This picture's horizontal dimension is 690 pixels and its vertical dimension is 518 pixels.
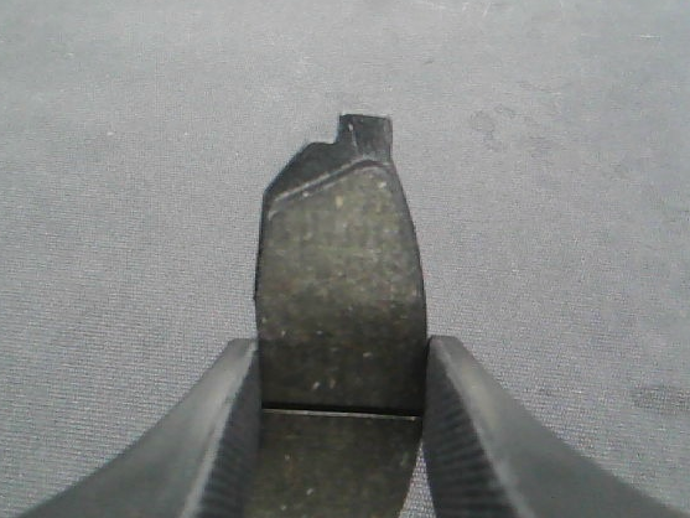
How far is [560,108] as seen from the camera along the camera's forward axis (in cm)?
45.6

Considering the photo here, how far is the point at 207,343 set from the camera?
0.34m

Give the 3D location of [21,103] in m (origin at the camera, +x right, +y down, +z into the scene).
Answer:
(-0.248, -0.120, 0.468)

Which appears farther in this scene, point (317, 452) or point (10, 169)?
point (10, 169)

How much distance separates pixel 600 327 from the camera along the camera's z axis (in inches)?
13.52

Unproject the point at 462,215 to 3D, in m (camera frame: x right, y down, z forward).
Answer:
(0.076, -0.028, 0.395)

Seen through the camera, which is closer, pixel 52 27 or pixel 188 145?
pixel 188 145

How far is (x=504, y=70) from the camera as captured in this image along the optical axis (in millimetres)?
487

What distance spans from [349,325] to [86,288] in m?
0.29

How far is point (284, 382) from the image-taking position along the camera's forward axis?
0.12 meters

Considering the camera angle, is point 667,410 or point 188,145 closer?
point 667,410

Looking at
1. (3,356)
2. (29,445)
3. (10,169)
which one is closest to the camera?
(29,445)

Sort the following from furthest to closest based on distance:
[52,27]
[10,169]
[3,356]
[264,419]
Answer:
[52,27] → [10,169] → [3,356] → [264,419]

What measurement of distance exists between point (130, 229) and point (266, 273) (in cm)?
29.6

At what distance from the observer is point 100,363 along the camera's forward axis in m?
0.33

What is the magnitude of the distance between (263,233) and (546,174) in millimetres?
335

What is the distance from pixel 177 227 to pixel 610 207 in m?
0.28

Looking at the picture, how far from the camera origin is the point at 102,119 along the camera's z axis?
0.46 m

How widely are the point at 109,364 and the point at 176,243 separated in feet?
0.28

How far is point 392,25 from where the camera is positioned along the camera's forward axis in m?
0.53

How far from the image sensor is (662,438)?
12.05 inches

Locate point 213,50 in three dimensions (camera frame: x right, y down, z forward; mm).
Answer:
(-110, -175, 508)

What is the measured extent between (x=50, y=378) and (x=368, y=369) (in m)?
0.27
